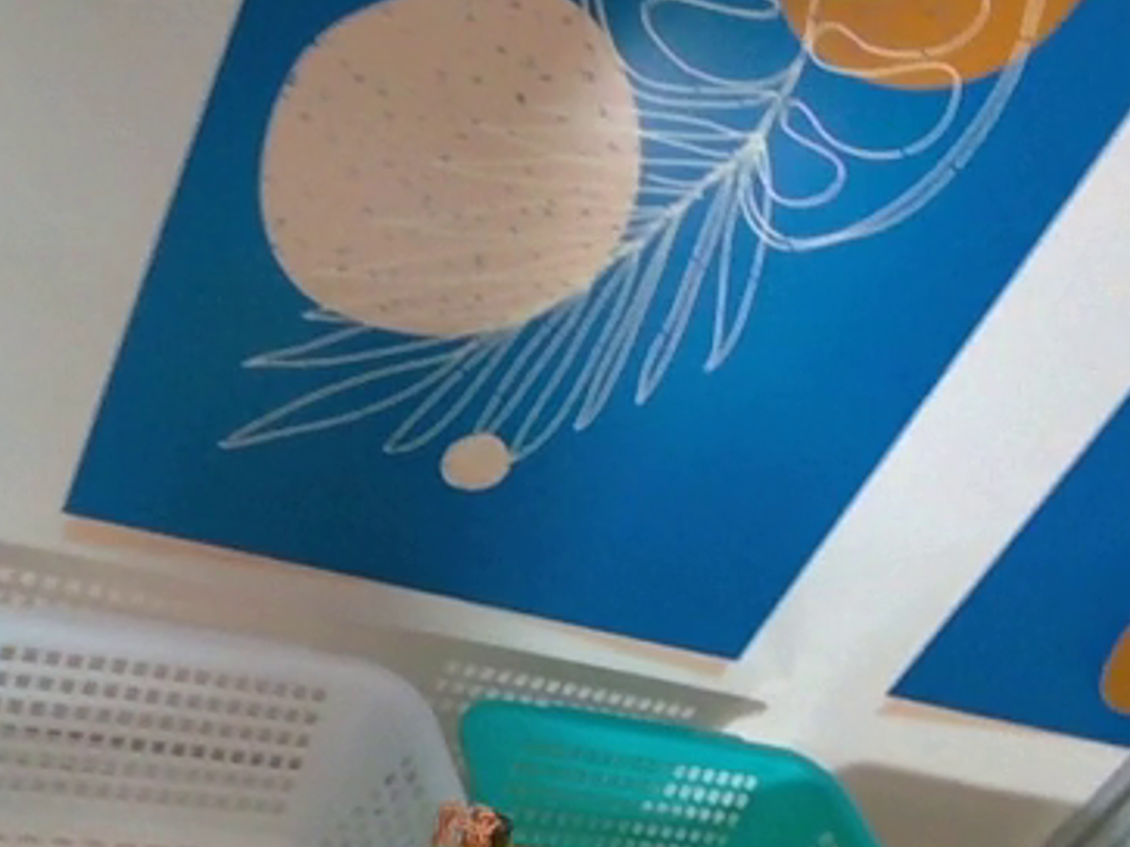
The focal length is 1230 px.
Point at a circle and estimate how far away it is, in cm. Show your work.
Pixel: (446, 182)
Opposite edges: (258, 184), (637, 129)
Size in the image = sqrt((637 - 258)**2 + (184 - 129)**2) = 383 px
Real size ~ 17.0 cm
Depth = focal length * real size / size in the image = 1230 * 17.0 / 383 = 54.6 cm
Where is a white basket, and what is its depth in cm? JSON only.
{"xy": [94, 798], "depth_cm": 60.6}
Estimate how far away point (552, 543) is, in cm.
67.7
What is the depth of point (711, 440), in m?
0.659
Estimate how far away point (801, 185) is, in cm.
58.2
